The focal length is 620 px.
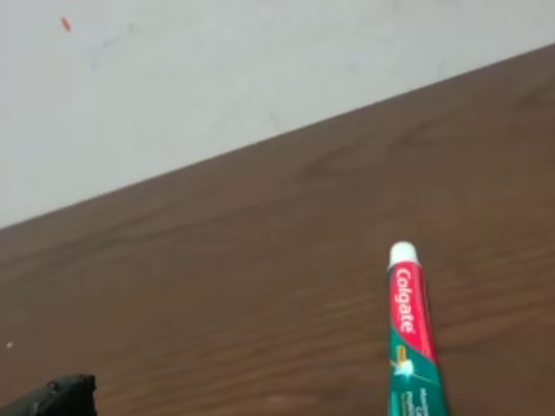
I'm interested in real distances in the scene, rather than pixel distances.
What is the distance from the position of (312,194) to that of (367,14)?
187 millimetres

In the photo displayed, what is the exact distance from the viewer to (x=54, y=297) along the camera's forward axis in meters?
0.53

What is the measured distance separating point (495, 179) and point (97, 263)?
1.109 feet

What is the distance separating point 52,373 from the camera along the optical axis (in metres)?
0.45

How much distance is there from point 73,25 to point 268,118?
194 millimetres

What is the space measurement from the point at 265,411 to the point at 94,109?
1.282 ft

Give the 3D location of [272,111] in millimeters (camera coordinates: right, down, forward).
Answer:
(-3, -97, 621)

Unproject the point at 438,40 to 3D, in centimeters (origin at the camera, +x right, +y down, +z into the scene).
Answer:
(15.5, -16.2, 57.7)

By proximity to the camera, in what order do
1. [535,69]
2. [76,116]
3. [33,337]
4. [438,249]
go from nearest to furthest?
[438,249], [33,337], [535,69], [76,116]

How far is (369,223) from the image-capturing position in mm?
446

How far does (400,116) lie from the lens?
0.57 meters

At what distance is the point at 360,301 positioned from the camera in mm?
382

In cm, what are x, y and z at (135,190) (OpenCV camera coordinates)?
(-13.8, -1.8, 65.0)

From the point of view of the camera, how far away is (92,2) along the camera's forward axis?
1.883 feet

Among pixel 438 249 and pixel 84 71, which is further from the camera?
pixel 84 71

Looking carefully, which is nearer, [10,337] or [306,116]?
[10,337]

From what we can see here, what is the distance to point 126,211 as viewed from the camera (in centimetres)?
62.1

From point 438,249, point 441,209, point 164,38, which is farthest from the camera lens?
point 164,38

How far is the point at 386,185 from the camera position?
0.48 meters

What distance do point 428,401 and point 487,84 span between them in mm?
365

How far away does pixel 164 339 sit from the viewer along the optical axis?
428 millimetres

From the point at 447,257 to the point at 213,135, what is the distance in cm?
32.5

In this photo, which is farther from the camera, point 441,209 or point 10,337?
point 10,337
